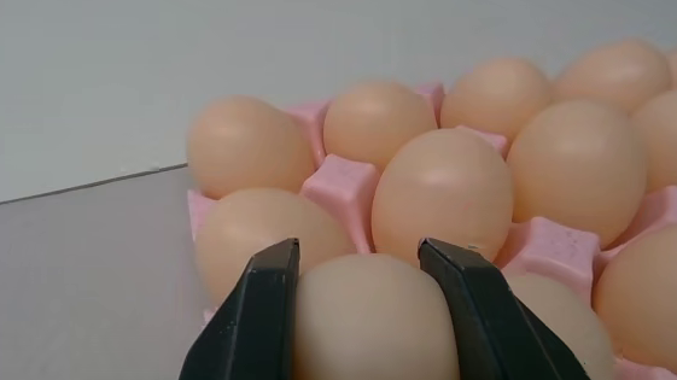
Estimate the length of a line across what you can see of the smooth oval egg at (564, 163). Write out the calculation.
Physical span ≈ 3.8 cm
Edges: (511, 149), (644, 186)
Span in the image = √((644 - 511)² + (186 - 149)²) = 138 px
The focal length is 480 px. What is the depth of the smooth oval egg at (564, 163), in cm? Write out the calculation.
Distance from the camera = focal length · physical span / span in the image = 480 · 3.8 / 138 = 13.2 cm
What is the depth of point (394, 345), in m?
0.07
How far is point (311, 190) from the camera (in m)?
0.14
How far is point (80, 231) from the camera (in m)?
0.18
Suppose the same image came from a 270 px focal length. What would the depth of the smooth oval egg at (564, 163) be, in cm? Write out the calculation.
Distance from the camera = focal length · physical span / span in the image = 270 · 3.8 / 138 = 7.4 cm
